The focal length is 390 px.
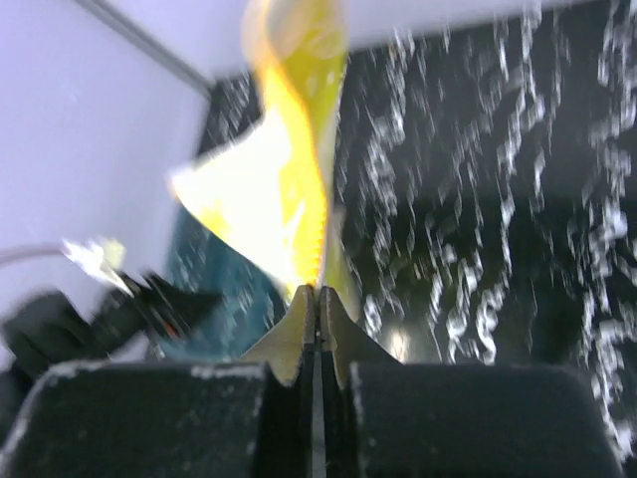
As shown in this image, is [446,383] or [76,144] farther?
[76,144]

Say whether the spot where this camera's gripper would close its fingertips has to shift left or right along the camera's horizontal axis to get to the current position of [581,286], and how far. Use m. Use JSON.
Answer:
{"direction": "right", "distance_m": 0.330}

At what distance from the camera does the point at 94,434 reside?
0.031 metres

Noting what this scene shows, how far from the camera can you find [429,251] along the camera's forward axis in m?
0.599

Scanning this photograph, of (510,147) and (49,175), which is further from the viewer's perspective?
(49,175)

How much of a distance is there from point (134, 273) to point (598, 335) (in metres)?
0.890

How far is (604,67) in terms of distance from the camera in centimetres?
53.3

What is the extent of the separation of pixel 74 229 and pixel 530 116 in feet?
2.806

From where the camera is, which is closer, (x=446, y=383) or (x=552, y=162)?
(x=446, y=383)

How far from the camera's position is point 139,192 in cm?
89.6

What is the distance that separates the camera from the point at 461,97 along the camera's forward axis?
631mm

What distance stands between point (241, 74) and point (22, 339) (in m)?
0.750

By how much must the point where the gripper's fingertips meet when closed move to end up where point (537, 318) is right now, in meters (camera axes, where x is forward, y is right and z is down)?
(0.356, 0.283, 0.078)

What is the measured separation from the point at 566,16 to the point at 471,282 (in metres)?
0.423

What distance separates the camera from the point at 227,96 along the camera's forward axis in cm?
94.3

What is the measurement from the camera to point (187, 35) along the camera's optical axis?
0.848 m

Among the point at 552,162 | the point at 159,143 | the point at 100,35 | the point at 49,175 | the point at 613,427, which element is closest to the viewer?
the point at 613,427

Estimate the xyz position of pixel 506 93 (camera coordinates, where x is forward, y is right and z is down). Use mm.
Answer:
(595, 283, -231)

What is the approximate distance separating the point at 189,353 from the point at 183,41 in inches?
26.97

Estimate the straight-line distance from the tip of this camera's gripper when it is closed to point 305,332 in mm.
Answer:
52

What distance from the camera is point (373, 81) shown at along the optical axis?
727 mm

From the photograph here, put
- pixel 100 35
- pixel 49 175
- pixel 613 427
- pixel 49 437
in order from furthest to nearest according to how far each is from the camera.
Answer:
pixel 100 35 → pixel 49 175 → pixel 613 427 → pixel 49 437

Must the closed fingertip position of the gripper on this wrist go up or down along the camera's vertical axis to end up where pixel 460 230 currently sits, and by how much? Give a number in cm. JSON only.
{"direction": "up", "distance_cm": 3.8}

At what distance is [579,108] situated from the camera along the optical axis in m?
0.537

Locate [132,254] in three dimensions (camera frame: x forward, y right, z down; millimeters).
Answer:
(895, -437, 26)

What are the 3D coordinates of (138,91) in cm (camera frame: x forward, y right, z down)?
(87.4, -41.5, -34.4)

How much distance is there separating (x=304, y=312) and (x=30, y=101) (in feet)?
2.763
